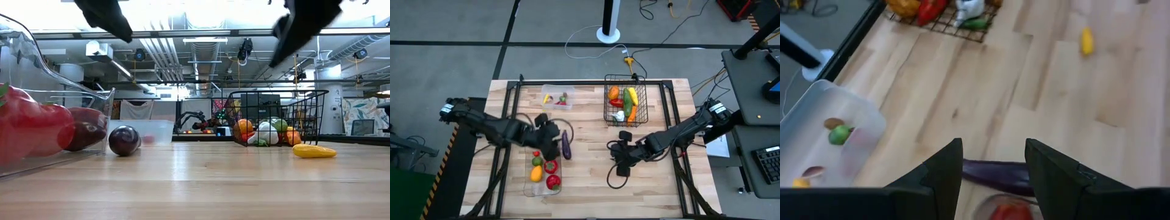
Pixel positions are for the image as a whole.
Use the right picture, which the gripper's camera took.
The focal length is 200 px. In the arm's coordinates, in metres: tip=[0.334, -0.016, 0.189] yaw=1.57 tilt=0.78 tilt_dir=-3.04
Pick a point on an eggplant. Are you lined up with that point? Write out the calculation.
Eggplant: pixel (1000, 174)
Going straight down, the gripper lands at: (998, 178)
Gap right in the image ~ 0.003 m
Gap up in the image ~ 0.005 m
Image right, in the arm's axes = (cos(yaw), sin(yaw)) = (cos(1.57), sin(1.57)) = (0.001, 1.000)
Image up, in the arm's axes = (-sin(yaw), cos(yaw)) = (-1.000, 0.001)
Move = gap right * image right + gap up * image up = 0.003 * (0.001, 1.000) + 0.005 * (-1.000, 0.001) = (-0.005, 0.003) m
Target = tip + move = (0.334, -0.016) + (-0.005, 0.003) = (0.329, -0.013) m
Length of the move = sqrt((-0.005)**2 + 0.003**2) = 0.006 m
Lined up (within 0.02 m)? 0.006 < 0.02, so yes
